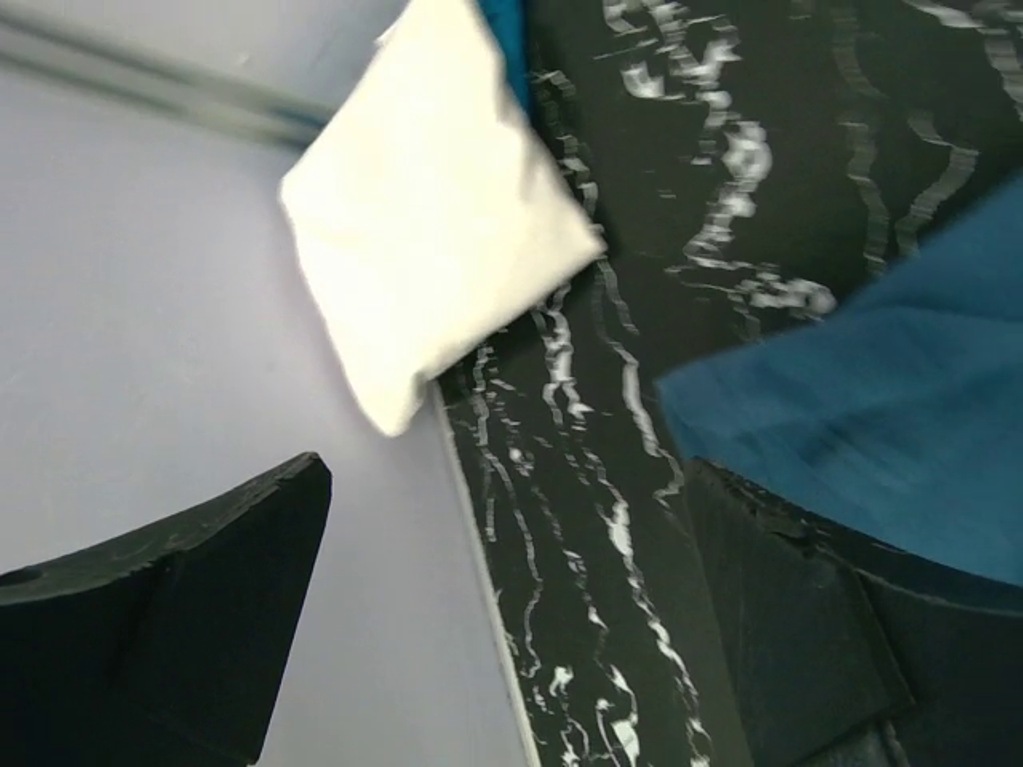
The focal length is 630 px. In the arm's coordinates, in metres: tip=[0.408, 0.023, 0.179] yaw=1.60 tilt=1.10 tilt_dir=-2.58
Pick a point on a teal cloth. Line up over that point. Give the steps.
Teal cloth: at (875, 416)
Going straight down, the gripper lands at: (779, 441)
Offset right in the image ≈ 0.037 m
Offset up in the image ≈ 0.012 m
Image right, in the arm's axes = (cos(yaw), sin(yaw)) = (cos(1.60), sin(1.60)) = (-0.029, 1.000)
Image up, in the arm's axes = (-sin(yaw), cos(yaw)) = (-1.000, -0.029)
Move = offset right · image right + offset up · image up = 0.037 · (-0.029, 1.000) + 0.012 · (-1.000, -0.029) = (-0.013, 0.037) m
Goal = tip + move = (0.408, 0.023) + (-0.013, 0.037) = (0.395, 0.060) m
Length of the move = √((-0.013)² + 0.037²) = 0.039 m
Lined up to begin with (within 0.02 m)? 0.039 ≥ 0.02, so no
